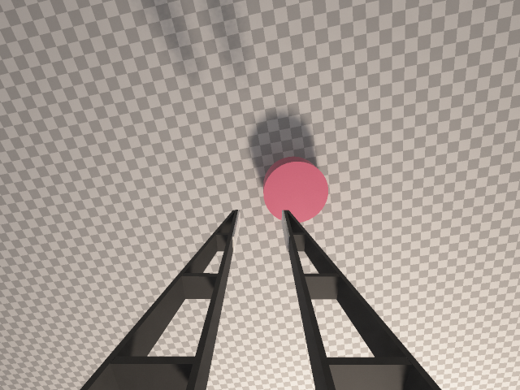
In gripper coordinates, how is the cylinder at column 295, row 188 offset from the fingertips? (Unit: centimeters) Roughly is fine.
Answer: right 2 cm, then up 1 cm, then forward 3 cm
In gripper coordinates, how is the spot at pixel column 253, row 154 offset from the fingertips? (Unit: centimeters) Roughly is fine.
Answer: left 1 cm, then up 3 cm, then forward 6 cm
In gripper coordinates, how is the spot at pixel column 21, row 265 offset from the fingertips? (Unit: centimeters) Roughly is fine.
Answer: left 23 cm, then down 8 cm, then forward 6 cm
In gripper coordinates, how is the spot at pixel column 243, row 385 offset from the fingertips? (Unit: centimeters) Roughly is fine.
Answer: left 2 cm, then down 25 cm, then forward 5 cm
